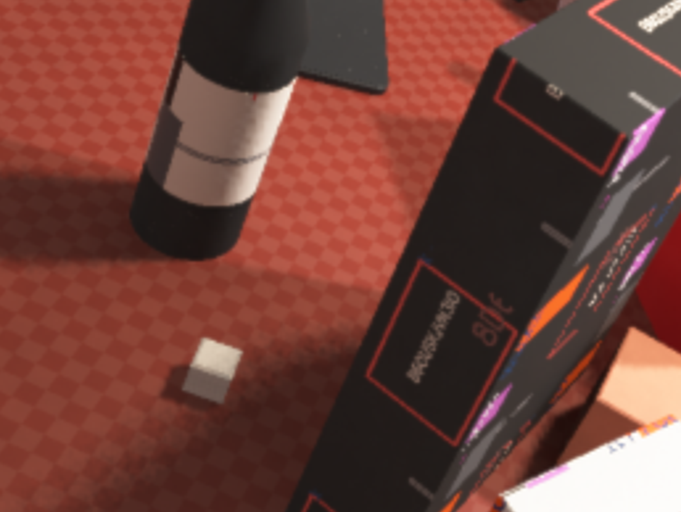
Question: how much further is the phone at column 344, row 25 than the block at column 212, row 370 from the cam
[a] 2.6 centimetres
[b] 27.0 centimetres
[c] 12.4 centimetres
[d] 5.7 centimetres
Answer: b

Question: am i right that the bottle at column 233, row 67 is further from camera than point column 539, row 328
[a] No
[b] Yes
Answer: b

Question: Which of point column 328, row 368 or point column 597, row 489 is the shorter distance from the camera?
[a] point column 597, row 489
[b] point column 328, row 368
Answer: a

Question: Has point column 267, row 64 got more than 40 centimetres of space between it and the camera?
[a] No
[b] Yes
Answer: b

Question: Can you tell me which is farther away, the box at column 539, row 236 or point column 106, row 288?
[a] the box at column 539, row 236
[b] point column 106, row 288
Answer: b

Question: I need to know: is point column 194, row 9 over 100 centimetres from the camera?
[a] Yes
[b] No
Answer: b

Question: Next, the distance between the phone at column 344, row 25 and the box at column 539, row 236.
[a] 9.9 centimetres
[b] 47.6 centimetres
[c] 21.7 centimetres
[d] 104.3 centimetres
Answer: b

